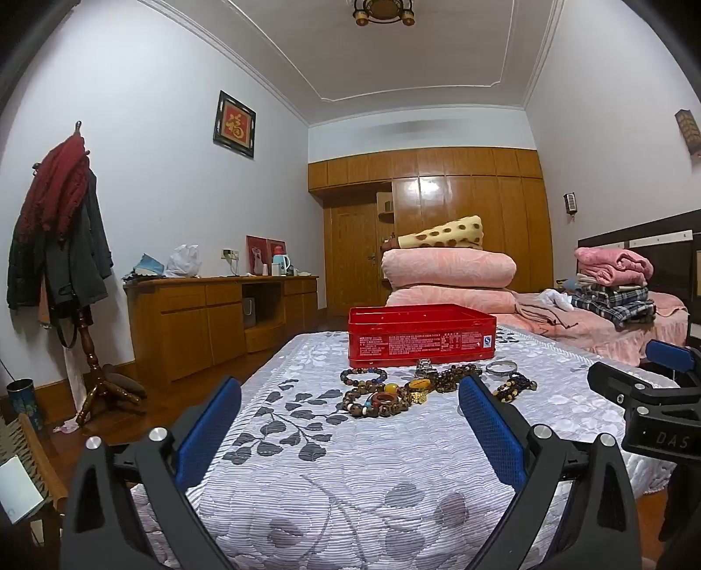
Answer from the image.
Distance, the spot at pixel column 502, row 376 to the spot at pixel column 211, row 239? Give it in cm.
245.5 centimeters
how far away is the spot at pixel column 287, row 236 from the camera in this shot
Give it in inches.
134.5 inches
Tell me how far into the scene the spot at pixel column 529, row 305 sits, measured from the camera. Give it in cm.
104.3 centimeters
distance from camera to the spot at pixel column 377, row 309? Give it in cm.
61.6 centimeters
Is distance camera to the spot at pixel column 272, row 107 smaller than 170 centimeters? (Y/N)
N
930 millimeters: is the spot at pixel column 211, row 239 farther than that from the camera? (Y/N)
Y
